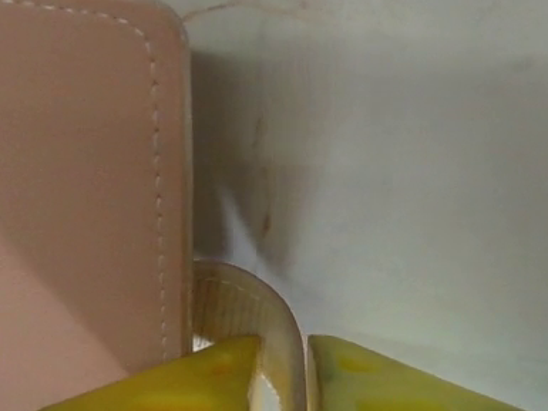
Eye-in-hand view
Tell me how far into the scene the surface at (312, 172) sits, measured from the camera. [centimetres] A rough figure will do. Roughly 8 cm.
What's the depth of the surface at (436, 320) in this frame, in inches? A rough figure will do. Maybe 4 in.
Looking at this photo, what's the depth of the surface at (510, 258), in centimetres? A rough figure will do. Maybe 8 cm.
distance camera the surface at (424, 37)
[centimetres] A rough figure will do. It's 7 cm away.
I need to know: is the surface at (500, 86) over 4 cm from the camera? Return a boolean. true
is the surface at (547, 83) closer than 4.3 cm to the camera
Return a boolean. false
